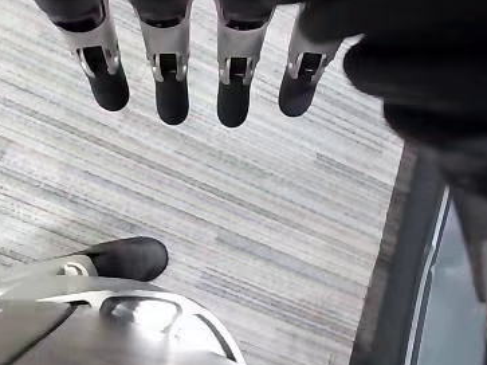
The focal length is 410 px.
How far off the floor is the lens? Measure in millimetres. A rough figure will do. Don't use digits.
Five hundred ninety-four millimetres.
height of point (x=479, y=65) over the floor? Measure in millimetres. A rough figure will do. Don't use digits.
Five hundred fifty millimetres.
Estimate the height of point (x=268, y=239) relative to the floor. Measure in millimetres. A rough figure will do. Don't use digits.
Zero millimetres.
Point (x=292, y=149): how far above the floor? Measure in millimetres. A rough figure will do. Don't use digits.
Zero millimetres.
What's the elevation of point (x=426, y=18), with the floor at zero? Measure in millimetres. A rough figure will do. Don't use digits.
Five hundred forty-nine millimetres.
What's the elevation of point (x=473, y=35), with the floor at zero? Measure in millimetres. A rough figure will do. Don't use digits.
Five hundred fifty-two millimetres.
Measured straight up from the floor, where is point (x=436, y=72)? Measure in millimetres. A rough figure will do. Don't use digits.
Five hundred forty-four millimetres.
